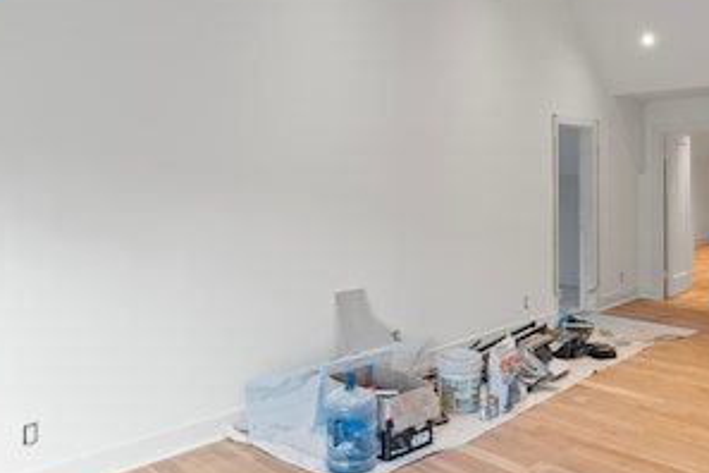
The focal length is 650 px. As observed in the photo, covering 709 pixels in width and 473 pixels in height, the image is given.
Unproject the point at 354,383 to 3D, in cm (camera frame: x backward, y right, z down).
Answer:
(-377, 3, 80)

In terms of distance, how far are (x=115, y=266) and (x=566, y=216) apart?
5211 mm

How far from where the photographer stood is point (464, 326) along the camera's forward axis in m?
5.22

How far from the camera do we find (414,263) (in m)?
4.78

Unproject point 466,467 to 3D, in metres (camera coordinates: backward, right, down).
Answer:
(-3.36, 0.59, 1.14)

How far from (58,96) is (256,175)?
1120mm

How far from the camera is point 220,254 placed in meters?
3.77

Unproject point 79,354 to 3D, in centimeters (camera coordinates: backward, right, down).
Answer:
(-336, -129, 54)

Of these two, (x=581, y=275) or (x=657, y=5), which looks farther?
(x=581, y=275)

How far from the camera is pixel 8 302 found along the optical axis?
10.3 feet

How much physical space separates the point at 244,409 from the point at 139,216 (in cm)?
126

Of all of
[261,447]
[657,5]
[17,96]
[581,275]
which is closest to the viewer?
[17,96]

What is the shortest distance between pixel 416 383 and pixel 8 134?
2428 millimetres

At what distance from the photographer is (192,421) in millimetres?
3719

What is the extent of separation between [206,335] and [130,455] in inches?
26.2

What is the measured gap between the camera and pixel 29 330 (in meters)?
3.21

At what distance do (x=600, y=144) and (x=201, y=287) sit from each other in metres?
4.54

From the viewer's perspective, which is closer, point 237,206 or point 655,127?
point 237,206

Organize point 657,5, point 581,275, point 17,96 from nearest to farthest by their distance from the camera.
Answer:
point 17,96 → point 657,5 → point 581,275

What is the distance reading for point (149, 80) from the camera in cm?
342

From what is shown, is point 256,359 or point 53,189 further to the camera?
point 256,359

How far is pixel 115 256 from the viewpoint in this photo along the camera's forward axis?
3.41 metres

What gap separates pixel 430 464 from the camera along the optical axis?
342 centimetres
